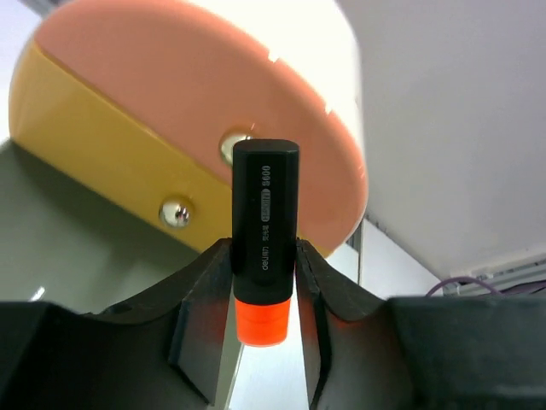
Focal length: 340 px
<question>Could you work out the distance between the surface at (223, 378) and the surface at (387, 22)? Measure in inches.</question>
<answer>Just about 16.4in.</answer>
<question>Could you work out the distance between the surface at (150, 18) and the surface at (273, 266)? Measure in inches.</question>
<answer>Just about 4.7in.</answer>
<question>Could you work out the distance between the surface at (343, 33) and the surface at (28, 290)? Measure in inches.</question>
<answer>Just about 12.4in.</answer>
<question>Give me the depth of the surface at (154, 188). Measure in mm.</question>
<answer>The surface at (154, 188) sits about 217mm away.</answer>
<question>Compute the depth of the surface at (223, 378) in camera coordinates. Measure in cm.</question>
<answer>Around 24.5cm.</answer>
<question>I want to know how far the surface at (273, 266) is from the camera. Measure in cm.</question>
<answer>Depth: 13.6cm.</answer>
